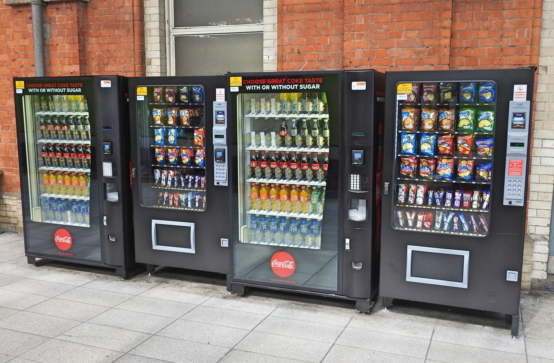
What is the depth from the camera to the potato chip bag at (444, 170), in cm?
433.6
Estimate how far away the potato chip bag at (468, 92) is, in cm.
419.1
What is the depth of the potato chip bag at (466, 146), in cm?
425.8
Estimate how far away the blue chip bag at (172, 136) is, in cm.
528.1
